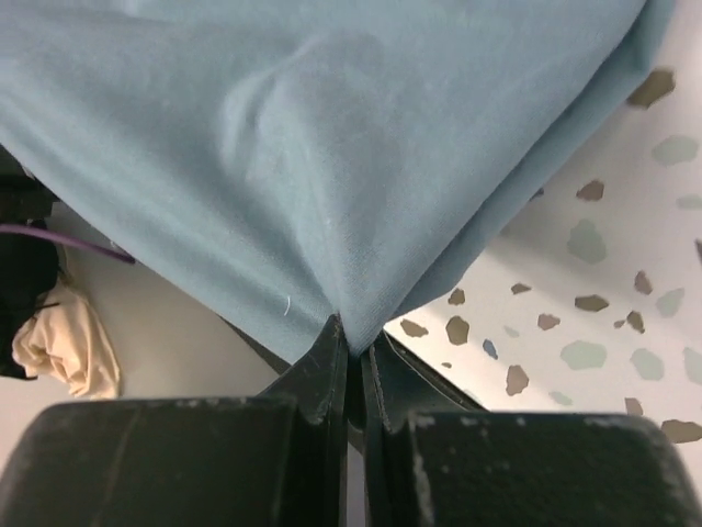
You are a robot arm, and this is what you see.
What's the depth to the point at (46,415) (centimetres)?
about 3.4 cm
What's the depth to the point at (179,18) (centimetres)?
about 20.6 cm
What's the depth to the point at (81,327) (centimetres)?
about 61.6 cm
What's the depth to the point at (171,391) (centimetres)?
about 54.5 cm
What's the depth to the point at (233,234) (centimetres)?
about 17.2 cm
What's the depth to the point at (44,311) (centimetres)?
about 59.3 cm
